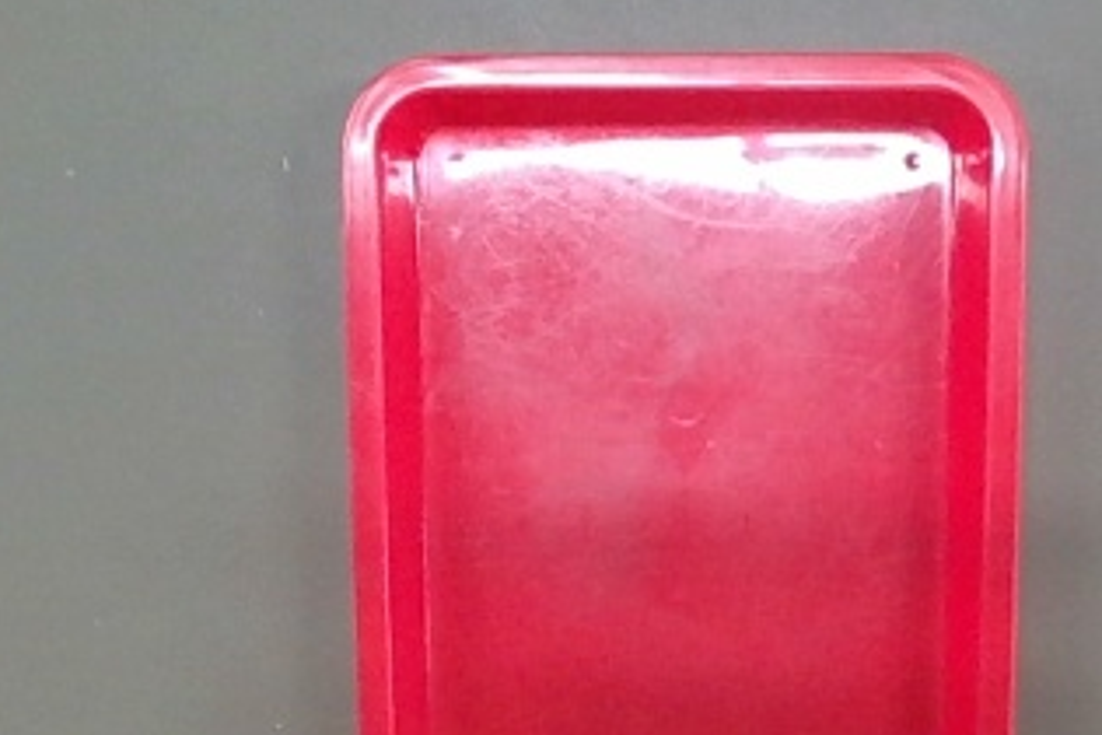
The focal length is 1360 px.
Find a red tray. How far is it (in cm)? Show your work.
Position in the image: (687, 309)
Endpoints: (355, 470), (1016, 470)
Apparent span = 1016 − 355 = 661 px
Physical span ≈ 26.2 cm
Distance from the camera = focal length × physical span ÷ apparent span = 1360 × 26.2 ÷ 661 = 53.9 cm
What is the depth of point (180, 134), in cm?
55.3
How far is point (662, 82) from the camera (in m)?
0.53
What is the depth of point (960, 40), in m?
0.54
